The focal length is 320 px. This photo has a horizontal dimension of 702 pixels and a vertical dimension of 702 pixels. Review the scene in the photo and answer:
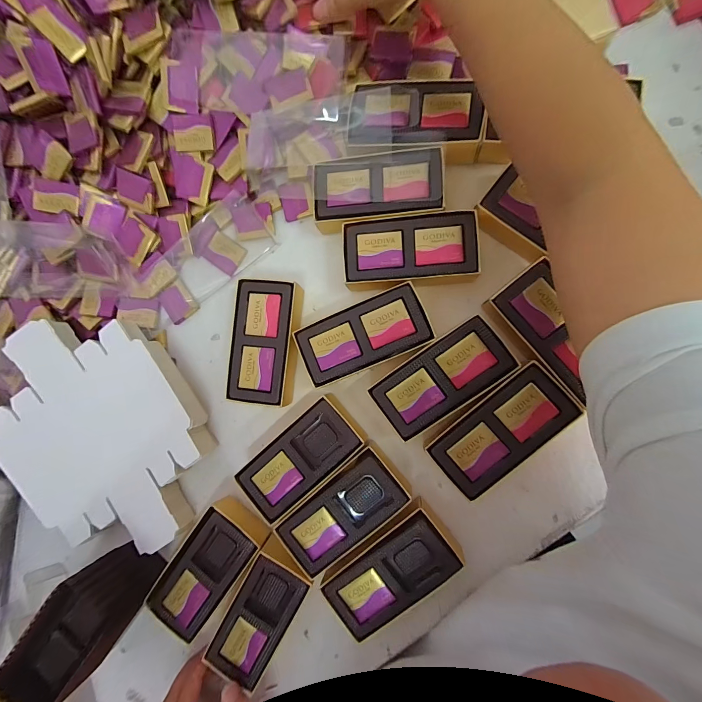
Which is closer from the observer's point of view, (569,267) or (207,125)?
(569,267)

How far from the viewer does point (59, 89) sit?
0.306 metres

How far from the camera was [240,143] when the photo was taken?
1.019 feet

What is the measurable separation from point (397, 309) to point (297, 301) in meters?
0.092

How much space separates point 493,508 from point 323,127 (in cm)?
38.3

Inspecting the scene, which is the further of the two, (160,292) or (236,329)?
(160,292)

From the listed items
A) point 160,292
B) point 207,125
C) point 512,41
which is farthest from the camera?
point 160,292

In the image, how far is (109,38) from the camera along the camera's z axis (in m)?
0.285

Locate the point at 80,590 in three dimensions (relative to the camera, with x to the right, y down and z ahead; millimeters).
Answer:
(-224, 198, 264)

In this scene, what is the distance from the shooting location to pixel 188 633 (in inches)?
11.39

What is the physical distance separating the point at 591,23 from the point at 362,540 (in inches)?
17.94

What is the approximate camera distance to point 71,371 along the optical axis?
0.315m

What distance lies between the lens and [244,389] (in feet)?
0.969

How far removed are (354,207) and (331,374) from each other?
5.91 inches

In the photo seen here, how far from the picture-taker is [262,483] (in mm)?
288

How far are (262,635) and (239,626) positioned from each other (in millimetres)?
22

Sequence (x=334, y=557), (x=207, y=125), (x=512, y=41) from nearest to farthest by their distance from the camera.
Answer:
(x=512, y=41), (x=334, y=557), (x=207, y=125)

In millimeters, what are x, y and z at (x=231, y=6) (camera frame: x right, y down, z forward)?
(-108, -311, 289)

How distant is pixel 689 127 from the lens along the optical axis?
0.884ft

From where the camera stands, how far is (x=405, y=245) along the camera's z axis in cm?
27.5

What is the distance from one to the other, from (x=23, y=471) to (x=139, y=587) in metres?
0.166

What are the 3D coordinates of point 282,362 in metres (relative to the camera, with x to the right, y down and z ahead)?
(-0.062, 0.010, 0.290)

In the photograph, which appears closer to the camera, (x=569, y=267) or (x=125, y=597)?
(x=569, y=267)
